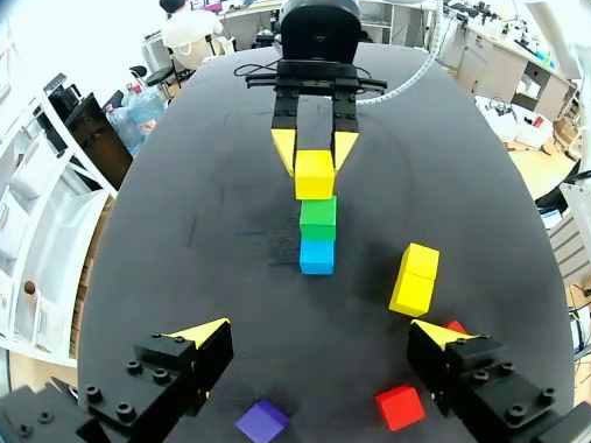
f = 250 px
- If a level laser beam moves upward across the image from its bottom, which of the green cube located at x=319, y=211 or the red cube located at x=399, y=403 does it cross first?
= the red cube
- Suppose another picture is butted against this photo's right edge. Is the red cube located at x=399, y=403 nearer that shared border than the opposite edge?
= yes
